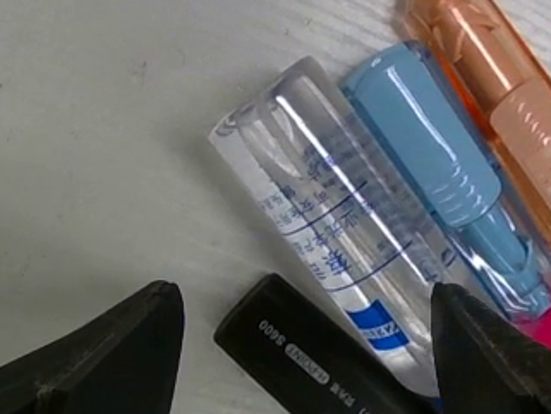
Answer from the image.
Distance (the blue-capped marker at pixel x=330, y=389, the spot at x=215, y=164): 0.065 m.
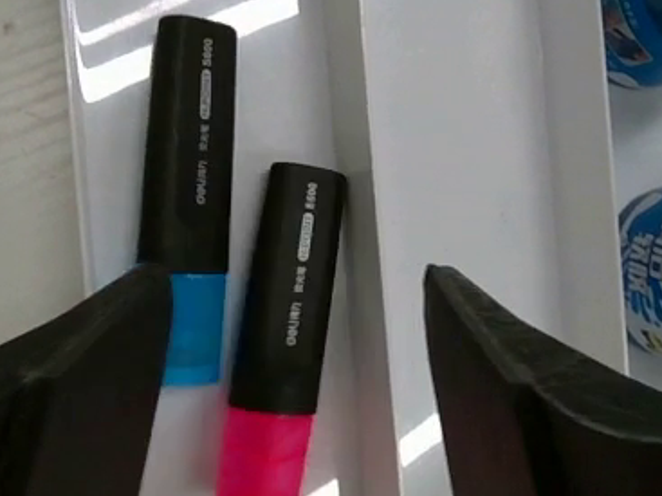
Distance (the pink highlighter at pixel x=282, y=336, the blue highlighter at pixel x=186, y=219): 0.043 m.
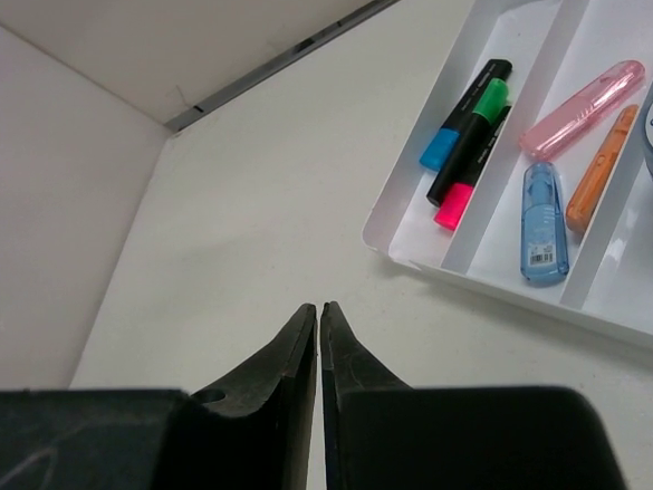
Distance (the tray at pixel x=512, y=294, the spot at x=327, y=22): 0.518 m.
